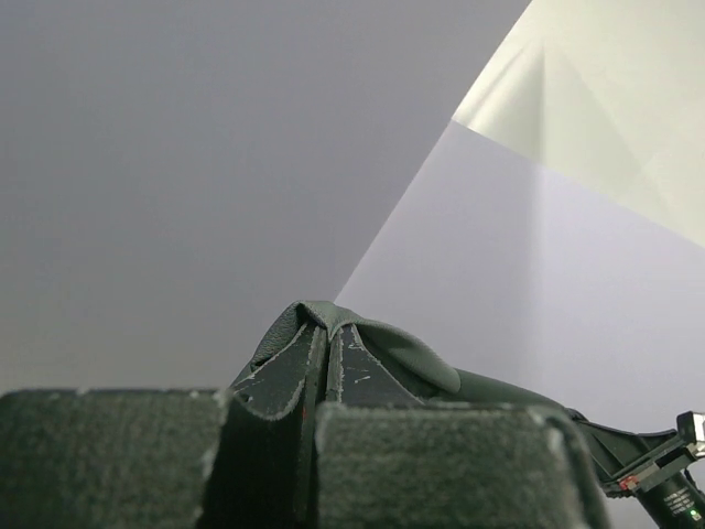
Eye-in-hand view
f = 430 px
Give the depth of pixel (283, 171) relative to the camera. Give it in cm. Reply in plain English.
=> The image puts pixel (283, 171) at a depth of 84.8 centimeters.
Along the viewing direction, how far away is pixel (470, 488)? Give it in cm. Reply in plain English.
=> The distance from the camera to pixel (470, 488) comes out to 3.0 centimeters.
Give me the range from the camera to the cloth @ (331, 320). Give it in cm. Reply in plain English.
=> Measured from the camera, the cloth @ (331, 320) is 13.1 centimeters away.
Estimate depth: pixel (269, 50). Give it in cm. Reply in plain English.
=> The scene depth at pixel (269, 50) is 70.0 centimeters.
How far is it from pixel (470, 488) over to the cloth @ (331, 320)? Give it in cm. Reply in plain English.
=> The actual distance between pixel (470, 488) and the cloth @ (331, 320) is close to 10.3 centimeters.
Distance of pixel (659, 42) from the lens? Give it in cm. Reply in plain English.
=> Pixel (659, 42) has a depth from the camera of 82.5 centimeters.
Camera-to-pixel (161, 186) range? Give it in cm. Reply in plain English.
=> Relative to the camera, pixel (161, 186) sits at a depth of 71.7 centimeters.
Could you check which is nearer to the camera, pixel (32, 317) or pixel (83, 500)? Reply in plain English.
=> Comparing pixel (32, 317) and pixel (83, 500), the smaller distance from the camera belongs to pixel (83, 500).
